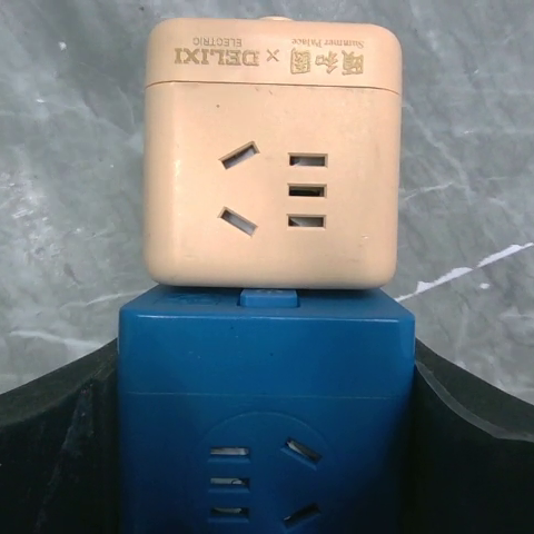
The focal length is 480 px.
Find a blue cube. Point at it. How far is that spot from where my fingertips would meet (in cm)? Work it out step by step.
Where the fingertips would meet: at (272, 325), depth ≈ 14.9 cm
Blue cube: at (267, 373), depth ≈ 9.2 cm
Forward = object depth − fingertip depth = 9.2 − 14.9 = -5.7 cm
Right of the fingertips ≈ 0.1 cm
Down from the fingertips ≈ 0.2 cm
Distance = √(forward² + right² + down²) = √((-5.7)² + 0.1² + 0.2²) = 5.7 cm
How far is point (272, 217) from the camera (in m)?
0.102
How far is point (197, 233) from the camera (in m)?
0.102
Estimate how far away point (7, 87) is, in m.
0.159
